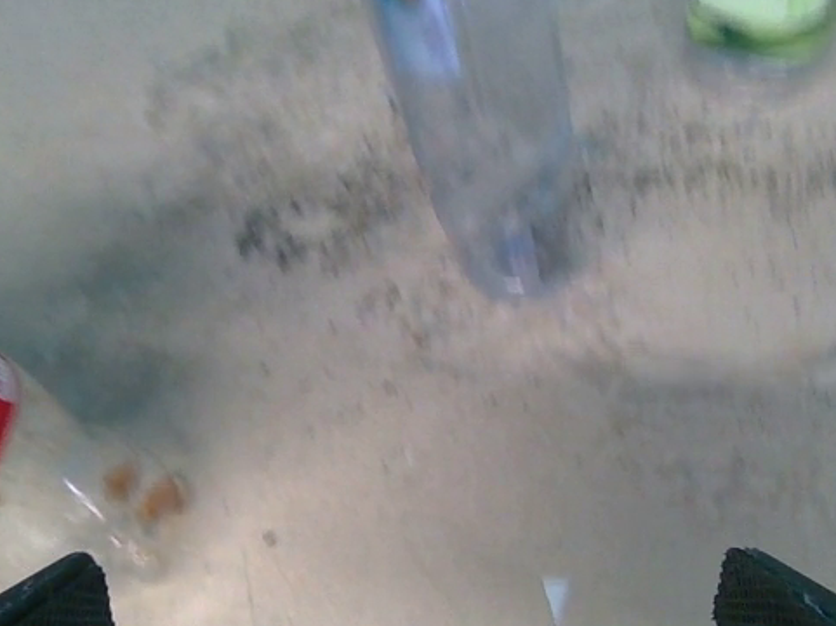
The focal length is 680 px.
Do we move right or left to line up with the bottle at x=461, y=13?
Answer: right
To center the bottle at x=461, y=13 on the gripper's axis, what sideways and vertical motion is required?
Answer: 1.2 cm right / 7.0 cm up
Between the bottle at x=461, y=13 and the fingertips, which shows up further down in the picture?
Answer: the fingertips
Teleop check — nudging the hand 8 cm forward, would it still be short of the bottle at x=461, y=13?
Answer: yes
